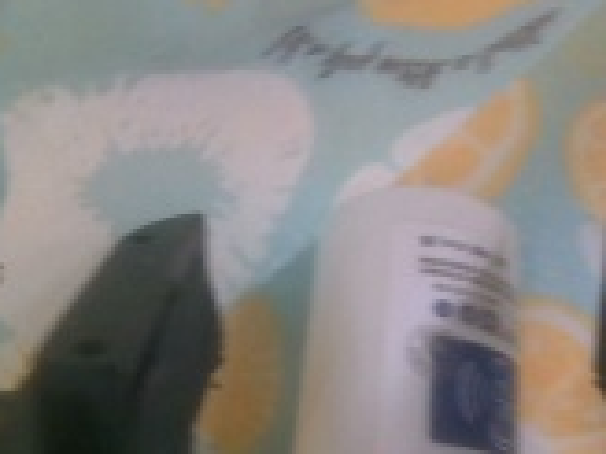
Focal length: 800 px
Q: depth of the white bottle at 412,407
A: It's roughly 3.9 in from the lens.
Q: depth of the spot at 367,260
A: It's roughly 4.4 in from the lens.
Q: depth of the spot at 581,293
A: It's roughly 5.4 in from the lens.
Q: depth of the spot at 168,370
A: It's roughly 3.2 in from the lens.
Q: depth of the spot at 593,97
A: It's roughly 6.2 in from the lens.
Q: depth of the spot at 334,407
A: It's roughly 4.1 in from the lens.
